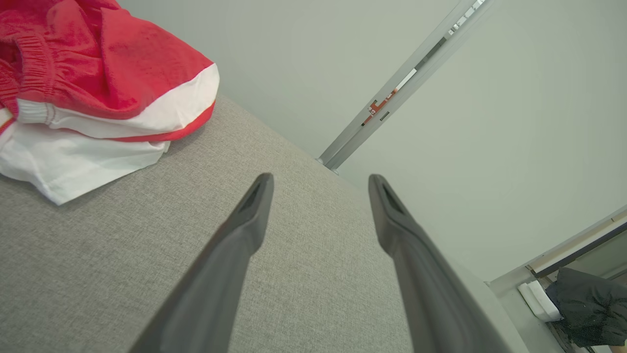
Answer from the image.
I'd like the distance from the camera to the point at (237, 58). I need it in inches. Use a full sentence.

The photo places the point at (237, 58) at a depth of 26 inches.

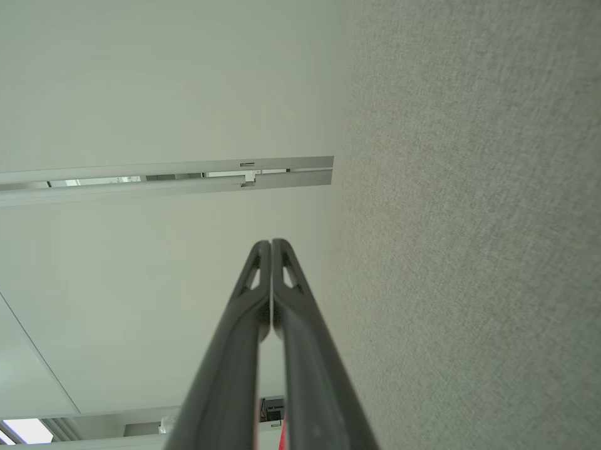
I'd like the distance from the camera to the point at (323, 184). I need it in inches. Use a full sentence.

The photo places the point at (323, 184) at a depth of 32 inches.

